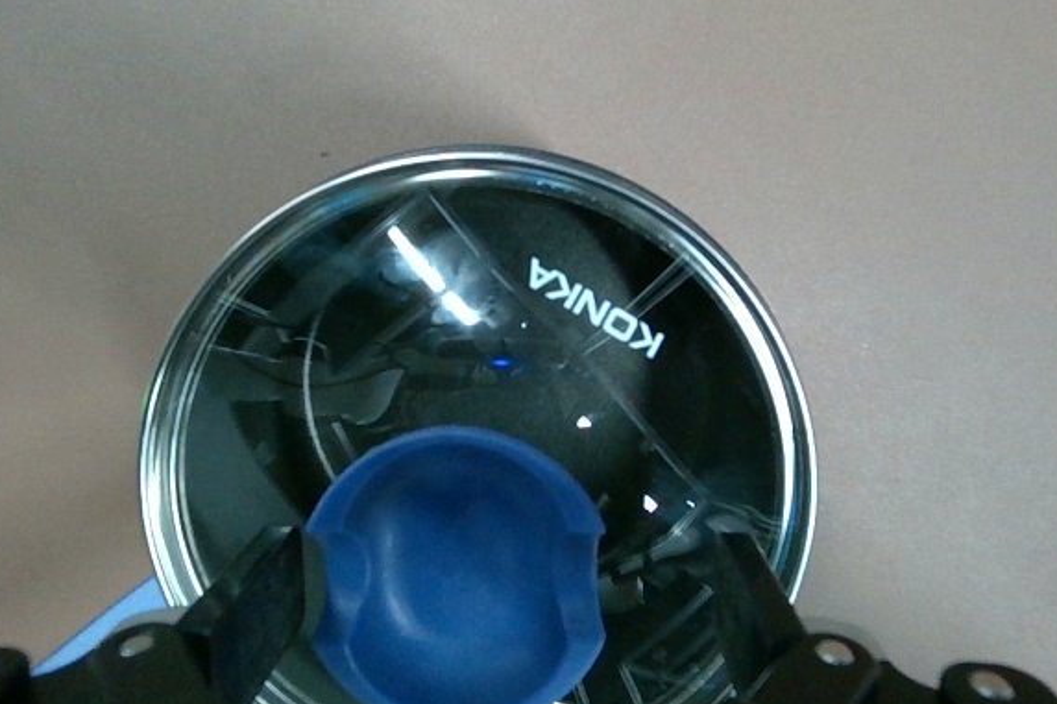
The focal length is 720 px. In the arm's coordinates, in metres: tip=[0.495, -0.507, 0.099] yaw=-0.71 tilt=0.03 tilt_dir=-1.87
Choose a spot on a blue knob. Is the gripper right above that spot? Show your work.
Blue knob: pixel (453, 575)
Spot straight below the gripper: (509, 574)
Offset right in the image: about -0.012 m
Offset up in the image: about 0.007 m
Image right, in the arm's axes = (cos(yaw), sin(yaw)) = (cos(-0.71), sin(-0.71)) = (0.758, -0.652)
Image up, in the arm's axes = (-sin(yaw), cos(yaw)) = (0.652, 0.758)
Move = offset right * image right + offset up * image up = -0.012 * (0.758, -0.652) + 0.007 * (0.652, 0.758) = (-0.005, 0.013) m
New position = tip + move = (0.495, -0.507) + (-0.005, 0.013) = (0.490, -0.494) m
Distance to move = sqrt((-0.005)^2 + 0.013^2) = 0.014 m
Lined up (within 0.02 m)? 0.014 < 0.02, so yes
